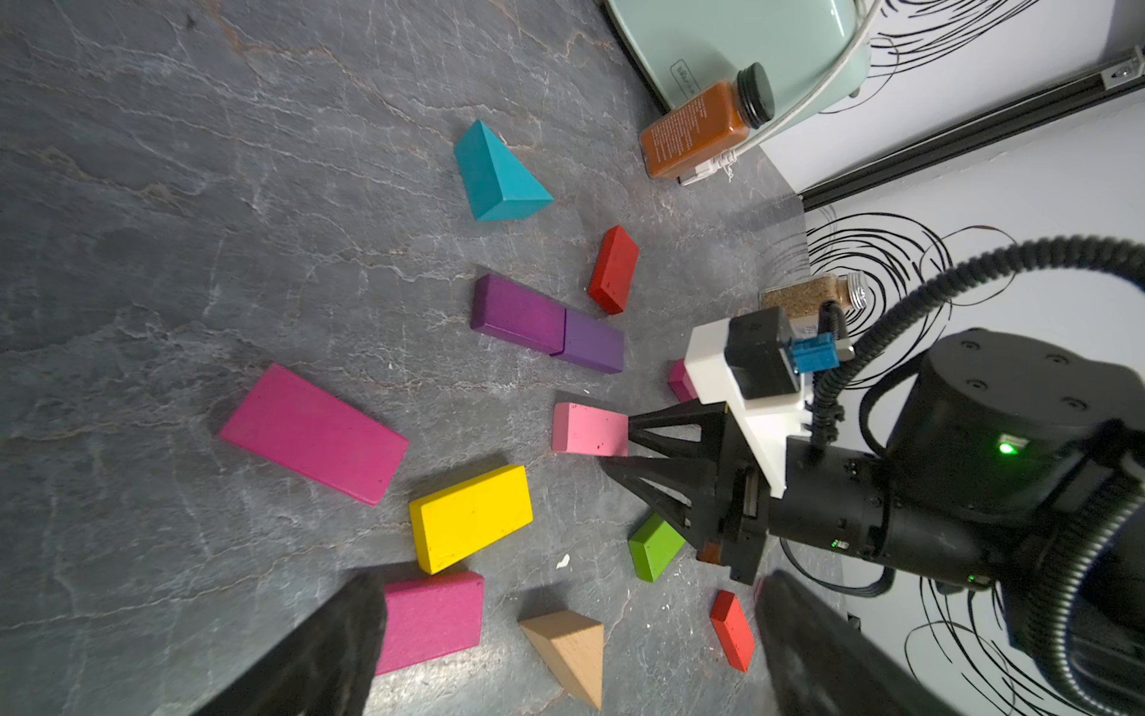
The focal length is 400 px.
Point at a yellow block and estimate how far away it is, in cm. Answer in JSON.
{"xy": [467, 515], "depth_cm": 19.5}
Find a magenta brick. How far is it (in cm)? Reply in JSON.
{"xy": [519, 317], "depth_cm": 23.2}
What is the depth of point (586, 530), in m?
0.27
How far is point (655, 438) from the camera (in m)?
0.29
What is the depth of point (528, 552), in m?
0.23
